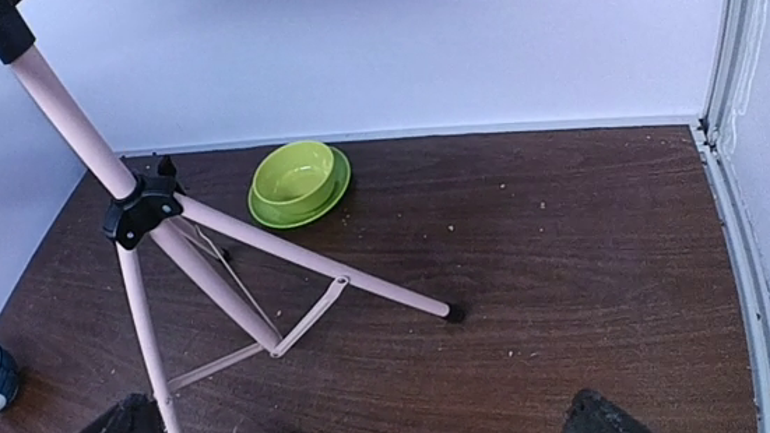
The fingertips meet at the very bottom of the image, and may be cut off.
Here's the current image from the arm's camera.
Input: The stand leg at (130, 267) sideways from the fingers: how far? I need it in centimetres.
Output: Something like 15.7 cm to the left.
Input: Tell me how much farther the gripper must advance to line up with the stand leg at (130, 267). I need it in centimetres.
Output: 18.5 cm or so.
